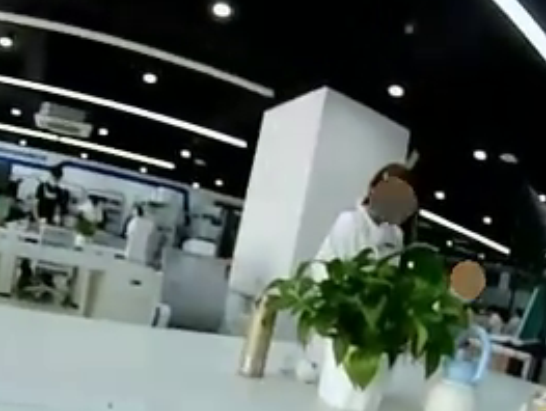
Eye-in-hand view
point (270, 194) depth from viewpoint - 3.54 m
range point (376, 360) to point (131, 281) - 2.20 m
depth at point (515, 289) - 4.73 m
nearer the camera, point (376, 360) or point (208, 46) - point (376, 360)
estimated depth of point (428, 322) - 0.70 m
